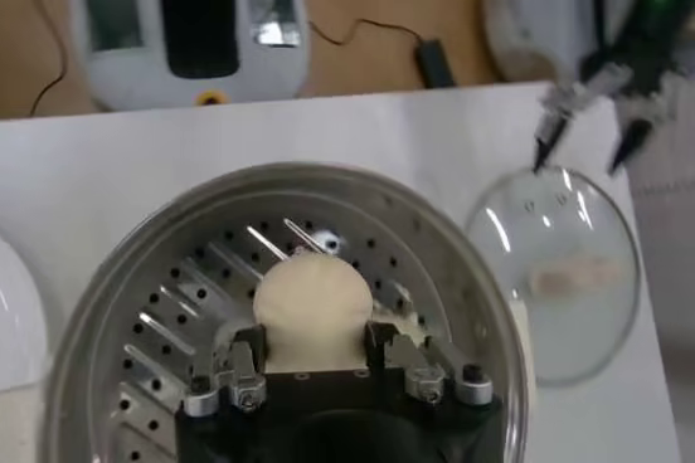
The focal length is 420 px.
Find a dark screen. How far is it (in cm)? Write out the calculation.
Position in the image: (192, 44)
Endpoints: (164, 41), (235, 36)
Size in the image = √((235 - 164)² + (41 - 36)²) = 71 px
Physical size ≈ 15.1 cm
Distance from the camera = focal length × physical size / size in the image = 420 × 15.1 / 71 = 89.3 cm
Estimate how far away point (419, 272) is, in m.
0.340
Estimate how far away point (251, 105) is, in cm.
47.1
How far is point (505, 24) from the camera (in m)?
1.410
